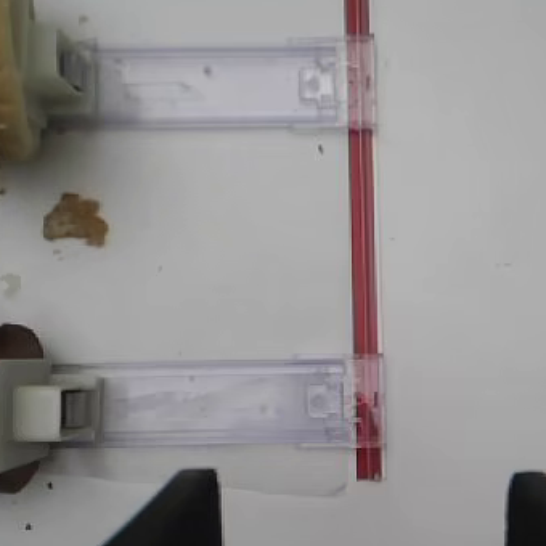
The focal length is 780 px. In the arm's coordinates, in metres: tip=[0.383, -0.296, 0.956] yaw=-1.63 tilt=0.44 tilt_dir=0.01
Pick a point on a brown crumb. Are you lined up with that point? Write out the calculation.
Brown crumb: at (74, 219)
Where the gripper would land: (373, 407)
Offset right in the picture ≈ -0.124 m
Offset up in the picture ≈ 0.077 m
Picture right, in the arm's axes = (cos(yaw), sin(yaw)) = (cos(-1.63), sin(-1.63)) = (-0.059, -0.998)
Picture up, in the arm's axes = (-sin(yaw), cos(yaw)) = (0.998, -0.059)
Move = offset right × picture right + offset up × picture up = -0.124 × (-0.059, -0.998) + 0.077 × (0.998, -0.059) = (0.084, 0.119) m
New position = tip + move = (0.383, -0.296) + (0.084, 0.119) = (0.467, -0.177) m
Distance to move = √(0.084² + 0.119²) = 0.146 m
Lined up (within 0.02 m)? 0.146 ≥ 0.02, so no
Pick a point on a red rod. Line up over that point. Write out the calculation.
Red rod: at (358, 275)
Where the gripper would land: (373, 407)
Offset right in the picture ≈ -0.006 m
Offset up in the picture ≈ 0.056 m
Picture right, in the arm's axes = (cos(yaw), sin(yaw)) = (cos(-1.63), sin(-1.63)) = (-0.059, -0.998)
Picture up, in the arm's axes = (-sin(yaw), cos(yaw)) = (0.998, -0.059)
Move = offset right × picture right + offset up × picture up = -0.006 × (-0.059, -0.998) + 0.056 × (0.998, -0.059) = (0.056, 0.003) m
New position = tip + move = (0.383, -0.296) + (0.056, 0.003) = (0.439, -0.293) m
Distance to move = √(0.056² + 0.003²) = 0.056 m
Lined up before the move (within 0.02 m)? 0.056 ≥ 0.02, so no
